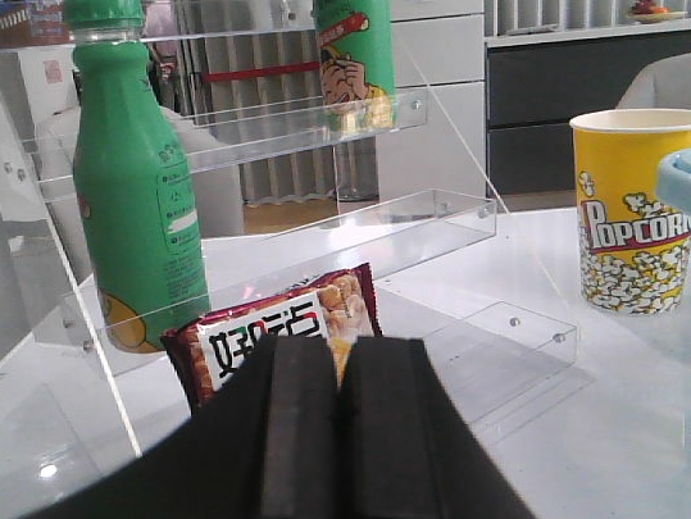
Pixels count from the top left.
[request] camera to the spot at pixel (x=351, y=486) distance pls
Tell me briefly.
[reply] It's about 3.0in away.
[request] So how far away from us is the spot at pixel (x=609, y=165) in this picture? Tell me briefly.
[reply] 21.6in.
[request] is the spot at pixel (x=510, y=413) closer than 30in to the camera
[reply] Yes.
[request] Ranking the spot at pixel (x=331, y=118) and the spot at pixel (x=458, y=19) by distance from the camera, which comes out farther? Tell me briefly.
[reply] The spot at pixel (x=458, y=19) is deeper.
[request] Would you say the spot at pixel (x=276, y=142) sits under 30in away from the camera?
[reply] Yes.
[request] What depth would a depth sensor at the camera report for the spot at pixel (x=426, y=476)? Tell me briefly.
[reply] Depth: 3.0in.
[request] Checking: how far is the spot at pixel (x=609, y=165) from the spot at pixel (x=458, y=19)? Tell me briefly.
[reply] About 116.0in, straight-line.
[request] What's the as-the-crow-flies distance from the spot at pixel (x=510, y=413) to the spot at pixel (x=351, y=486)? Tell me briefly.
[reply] Best guess: 16.5in.
